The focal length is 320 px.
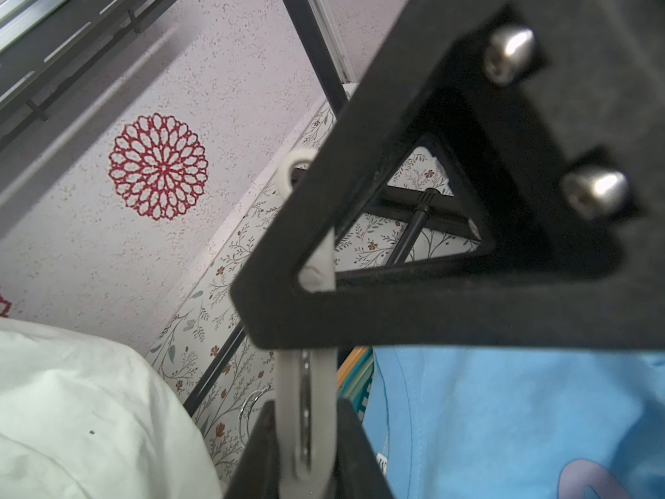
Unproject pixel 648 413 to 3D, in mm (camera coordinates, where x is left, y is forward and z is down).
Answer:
(-161, 180, 78)

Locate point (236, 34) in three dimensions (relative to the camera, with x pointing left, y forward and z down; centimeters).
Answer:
(17.5, 56.2, -36.6)

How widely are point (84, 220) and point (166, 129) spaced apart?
18.0cm

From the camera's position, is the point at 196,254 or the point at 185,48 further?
the point at 196,254

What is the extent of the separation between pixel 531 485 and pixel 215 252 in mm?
562

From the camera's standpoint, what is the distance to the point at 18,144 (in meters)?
0.385

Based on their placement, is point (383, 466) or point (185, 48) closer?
point (383, 466)

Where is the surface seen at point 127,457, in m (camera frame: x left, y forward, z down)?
(0.183, 0.288, 0.173)

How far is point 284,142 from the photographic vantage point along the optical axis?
2.280 feet

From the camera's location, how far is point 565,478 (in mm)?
189

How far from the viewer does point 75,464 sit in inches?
10.47

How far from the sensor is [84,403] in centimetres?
27.4

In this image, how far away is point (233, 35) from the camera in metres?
0.558

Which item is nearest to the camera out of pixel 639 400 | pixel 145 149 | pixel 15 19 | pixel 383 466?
pixel 639 400

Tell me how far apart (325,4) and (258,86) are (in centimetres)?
23.5

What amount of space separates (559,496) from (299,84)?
2.321ft

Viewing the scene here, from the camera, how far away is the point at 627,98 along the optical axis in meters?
0.041

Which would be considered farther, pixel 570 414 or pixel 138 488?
pixel 138 488

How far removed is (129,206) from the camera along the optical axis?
19.66 inches

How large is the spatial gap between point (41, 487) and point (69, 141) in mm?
382

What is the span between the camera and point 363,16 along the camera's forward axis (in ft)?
2.130

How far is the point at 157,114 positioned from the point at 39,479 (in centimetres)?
45.1

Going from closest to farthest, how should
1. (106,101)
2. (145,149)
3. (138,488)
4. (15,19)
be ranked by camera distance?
(138,488), (15,19), (106,101), (145,149)
